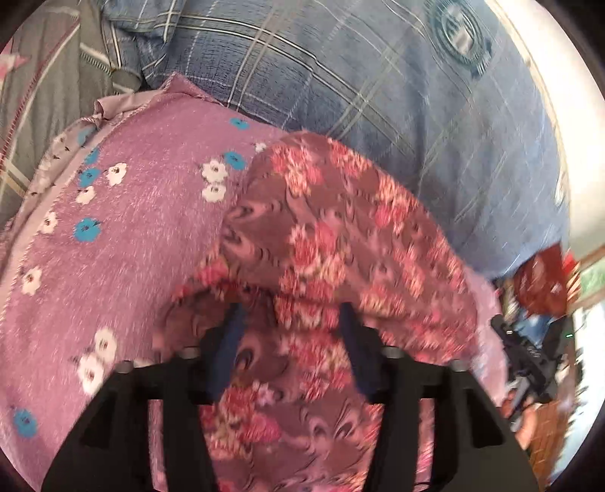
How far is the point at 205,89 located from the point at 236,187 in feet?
0.549

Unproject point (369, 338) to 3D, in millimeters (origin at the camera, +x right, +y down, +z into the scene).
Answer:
(30, 36, 86)

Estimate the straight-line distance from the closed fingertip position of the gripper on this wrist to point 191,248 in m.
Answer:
0.081

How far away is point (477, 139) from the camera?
0.828 feet

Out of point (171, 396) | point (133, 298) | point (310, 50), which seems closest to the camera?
point (171, 396)

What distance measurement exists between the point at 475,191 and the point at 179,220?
17.93 inches

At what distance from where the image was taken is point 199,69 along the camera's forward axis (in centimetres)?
20.3

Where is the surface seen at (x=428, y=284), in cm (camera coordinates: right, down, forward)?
(15.0, 3.9, 22.7)

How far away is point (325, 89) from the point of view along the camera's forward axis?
0.233 m

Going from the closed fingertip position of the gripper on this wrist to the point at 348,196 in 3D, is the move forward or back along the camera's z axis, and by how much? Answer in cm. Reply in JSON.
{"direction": "forward", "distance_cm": 7.0}

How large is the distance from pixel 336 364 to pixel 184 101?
1.044ft

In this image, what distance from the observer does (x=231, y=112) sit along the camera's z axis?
0.229 meters

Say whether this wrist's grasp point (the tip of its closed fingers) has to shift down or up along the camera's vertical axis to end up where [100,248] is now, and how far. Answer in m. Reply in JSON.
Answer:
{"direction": "up", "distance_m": 0.036}

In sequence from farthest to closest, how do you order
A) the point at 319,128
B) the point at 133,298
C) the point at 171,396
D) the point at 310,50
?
the point at 319,128
the point at 310,50
the point at 133,298
the point at 171,396

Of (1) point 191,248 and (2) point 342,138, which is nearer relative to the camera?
(1) point 191,248

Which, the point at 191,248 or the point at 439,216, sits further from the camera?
the point at 439,216

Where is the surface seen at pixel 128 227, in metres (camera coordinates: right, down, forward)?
(-0.114, -0.016, 0.131)

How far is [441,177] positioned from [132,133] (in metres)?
0.421

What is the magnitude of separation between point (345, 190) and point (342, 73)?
15.9cm

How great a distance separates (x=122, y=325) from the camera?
4.08 inches

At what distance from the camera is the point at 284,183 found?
173mm

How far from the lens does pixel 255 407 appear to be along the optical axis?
0.132 meters

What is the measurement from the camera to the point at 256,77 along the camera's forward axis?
221 mm

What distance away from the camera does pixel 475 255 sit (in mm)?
442

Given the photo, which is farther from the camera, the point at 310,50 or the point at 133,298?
the point at 310,50

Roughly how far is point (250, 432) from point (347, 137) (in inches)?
12.98

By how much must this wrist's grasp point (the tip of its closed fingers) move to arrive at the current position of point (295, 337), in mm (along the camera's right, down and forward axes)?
(2, 29, 33)
